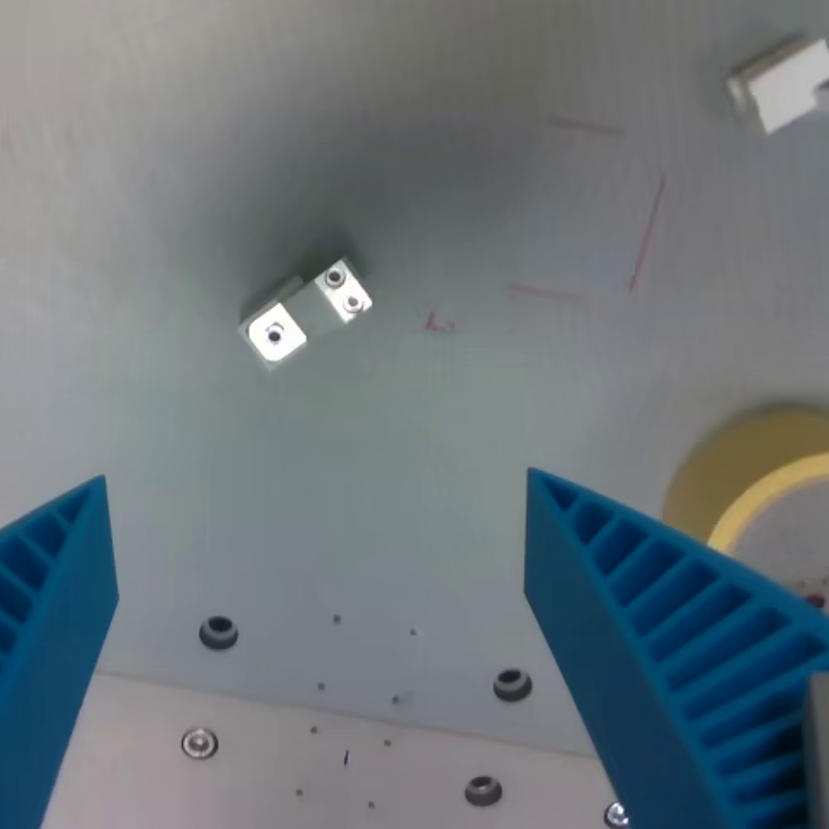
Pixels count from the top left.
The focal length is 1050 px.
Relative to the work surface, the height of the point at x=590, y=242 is zero inches.
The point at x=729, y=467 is one inch above the work surface.
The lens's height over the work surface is seventeen inches.
